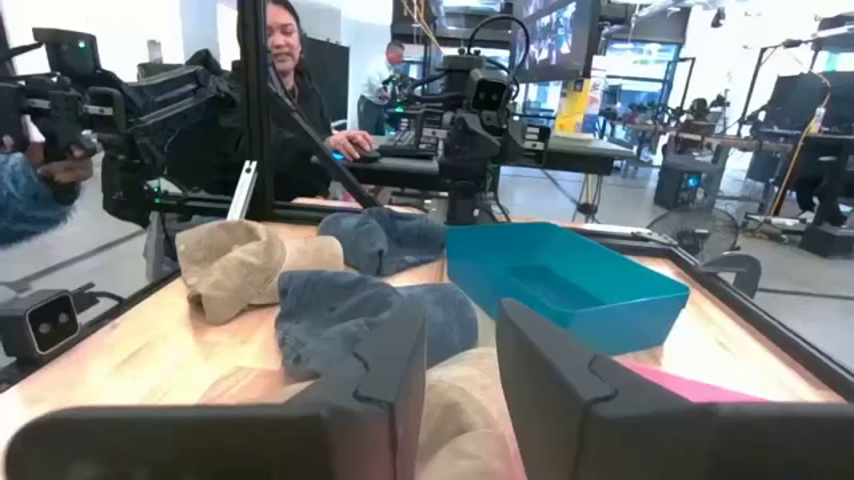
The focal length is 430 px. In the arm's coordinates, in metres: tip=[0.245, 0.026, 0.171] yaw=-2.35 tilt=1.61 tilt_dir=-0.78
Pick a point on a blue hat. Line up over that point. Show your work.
Blue hat: at (367, 314)
Where the gripper would land: below the image
Offset right in the image ≈ -0.054 m
Offset up in the image ≈ 0.277 m
Image right, in the arm's axes = (cos(yaw), sin(yaw)) = (cos(-2.35), sin(-2.35)) = (-0.703, -0.711)
Image up, in the arm's axes = (-sin(yaw), cos(yaw)) = (0.711, -0.703)
Move = offset right × image right + offset up × image up = -0.054 × (-0.703, -0.711) + 0.277 × (0.711, -0.703) = (0.235, -0.156) m
New position = tip + move = (0.245, 0.026) + (0.235, -0.156) = (0.480, -0.130) m
Length of the move = √(0.235² + (-0.156)²) = 0.282 m
Lined up before moving (within 0.02 m)? 0.282 ≥ 0.02, so no
